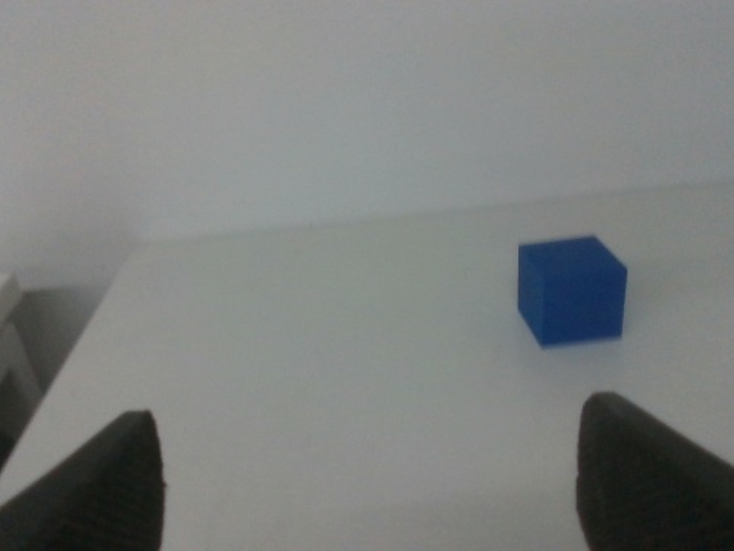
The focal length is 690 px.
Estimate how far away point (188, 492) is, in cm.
36.3
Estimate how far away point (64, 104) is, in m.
0.598
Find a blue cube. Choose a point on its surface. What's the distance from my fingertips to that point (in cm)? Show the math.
Where the fingertips would meet: at (376, 456), depth ≈ 11.9 cm
Blue cube: at (572, 290), depth ≈ 42.1 cm
Forward = object depth − fingertip depth = 42.1 − 11.9 = 30.2 cm
Right of the fingertips ≈ 12.9 cm
Down from the fingertips ≈ -2.3 cm
Distance = √(forward² + right² + down²) = √(30.2² + 12.9² + (-2.3)²) = 32.9 cm
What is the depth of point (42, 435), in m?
0.422
